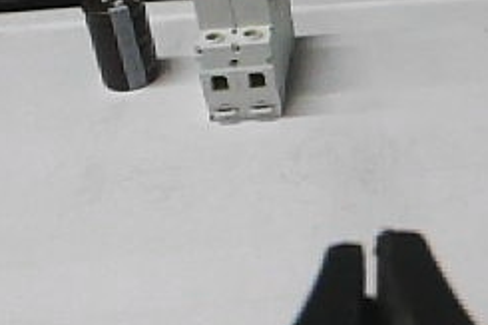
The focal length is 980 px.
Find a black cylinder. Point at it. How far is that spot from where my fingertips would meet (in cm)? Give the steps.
Where the fingertips would meet: at (391, 316), depth ≈ 11.7 cm
Black cylinder: at (118, 24), depth ≈ 48.5 cm
Ahead = object depth - fingertip depth = 48.5 - 11.7 = 36.8 cm
Right of the fingertips ≈ -12.5 cm
Down from the fingertips ≈ -4.3 cm
Straight-line distance = sqrt(ahead^2 + right^2 + down^2) = sqrt(36.8^2 + (-12.5)^2 + (-4.3)^2) = 39.1 cm
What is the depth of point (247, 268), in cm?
37.7
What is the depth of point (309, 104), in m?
0.47
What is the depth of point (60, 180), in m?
0.44
